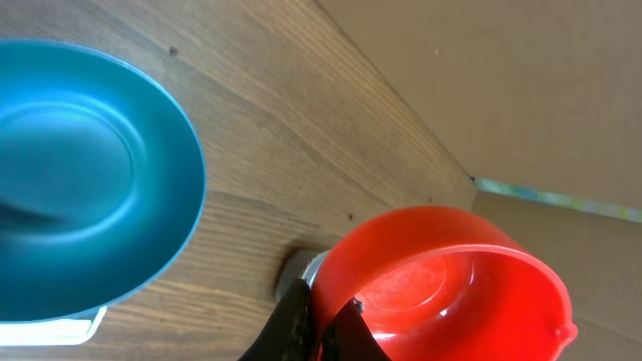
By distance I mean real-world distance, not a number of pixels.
Distance (point column 626, row 270, point column 527, row 162) = 29.5 centimeters
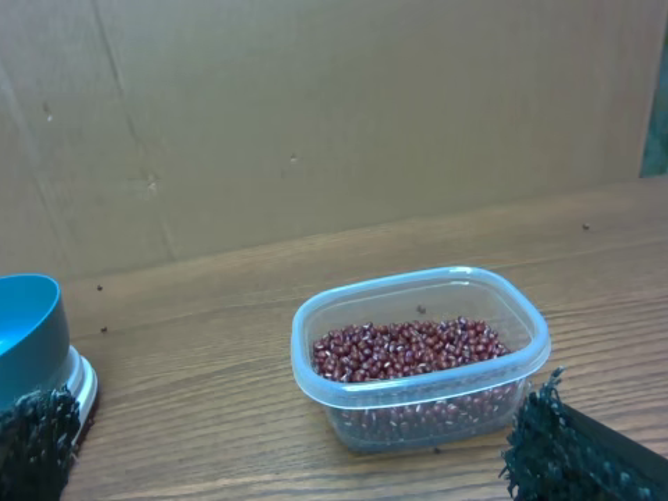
Distance (point column 316, row 345, point column 38, row 468) = 24.7 centimeters
